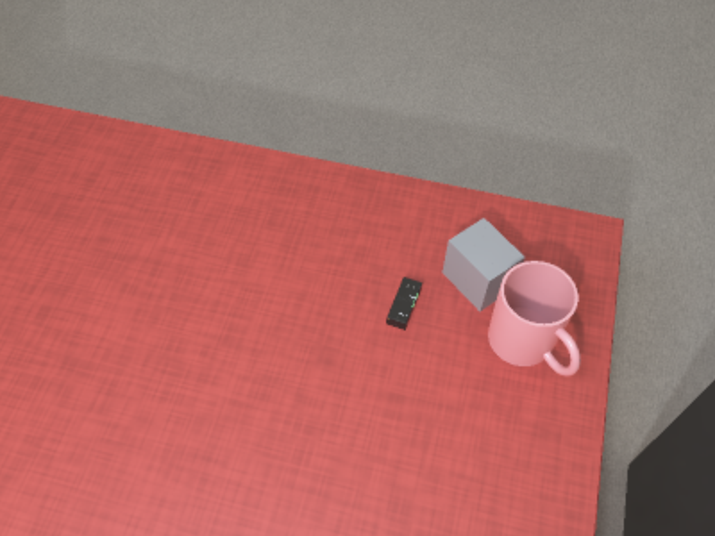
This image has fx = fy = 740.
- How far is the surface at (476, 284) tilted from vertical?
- 0 degrees
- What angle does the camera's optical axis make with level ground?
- 57 degrees
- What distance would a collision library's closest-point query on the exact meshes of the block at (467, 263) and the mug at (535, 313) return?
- 1.4 centimetres
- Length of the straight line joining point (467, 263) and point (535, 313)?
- 10.6 centimetres
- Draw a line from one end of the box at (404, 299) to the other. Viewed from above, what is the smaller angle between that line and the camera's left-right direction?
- 69 degrees
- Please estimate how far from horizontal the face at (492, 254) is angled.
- 0 degrees
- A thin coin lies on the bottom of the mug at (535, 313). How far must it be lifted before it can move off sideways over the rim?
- 9.1 centimetres
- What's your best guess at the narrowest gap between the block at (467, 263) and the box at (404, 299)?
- 3.6 centimetres
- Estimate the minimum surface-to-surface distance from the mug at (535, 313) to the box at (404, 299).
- 9.0 centimetres
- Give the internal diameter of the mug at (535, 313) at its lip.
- 7.4 centimetres
